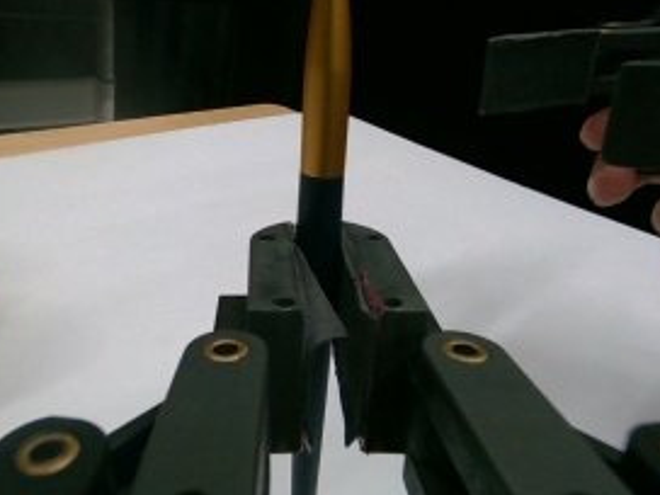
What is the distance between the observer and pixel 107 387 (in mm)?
212

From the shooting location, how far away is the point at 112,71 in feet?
5.395

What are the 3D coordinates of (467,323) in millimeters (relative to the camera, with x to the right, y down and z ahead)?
(78, 44, 317)

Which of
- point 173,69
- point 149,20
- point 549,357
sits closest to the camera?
point 549,357

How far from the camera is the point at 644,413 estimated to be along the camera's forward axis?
0.931 ft

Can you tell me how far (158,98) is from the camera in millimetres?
2239

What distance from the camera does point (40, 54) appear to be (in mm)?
1511

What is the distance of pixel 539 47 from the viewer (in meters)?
0.180

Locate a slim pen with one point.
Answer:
(326, 98)

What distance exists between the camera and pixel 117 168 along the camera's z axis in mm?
395

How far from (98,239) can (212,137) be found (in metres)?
0.220

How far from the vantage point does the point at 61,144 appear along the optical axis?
447 millimetres

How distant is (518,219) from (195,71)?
2.159 m

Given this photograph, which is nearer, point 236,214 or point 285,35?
point 236,214

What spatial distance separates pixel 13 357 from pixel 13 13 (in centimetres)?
160.2

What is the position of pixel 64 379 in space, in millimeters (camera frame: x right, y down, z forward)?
(-112, 56, 209)

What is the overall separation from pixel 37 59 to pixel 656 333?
5.634 ft

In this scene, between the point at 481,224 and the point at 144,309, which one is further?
the point at 481,224
